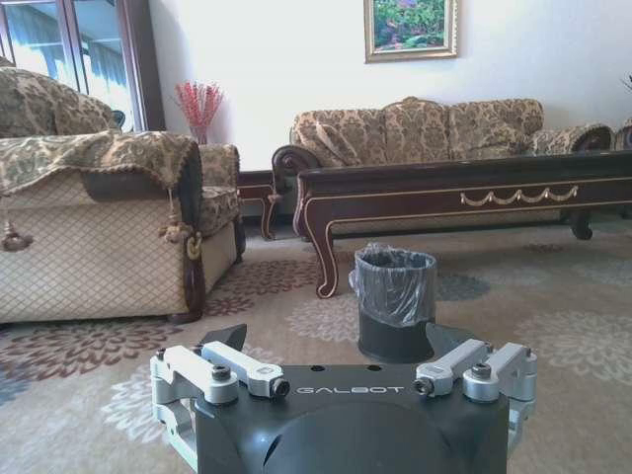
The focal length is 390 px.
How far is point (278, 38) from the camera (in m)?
3.25
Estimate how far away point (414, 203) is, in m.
1.49
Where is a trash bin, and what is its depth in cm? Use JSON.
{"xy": [393, 280], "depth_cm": 98.4}
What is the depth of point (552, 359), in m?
0.99
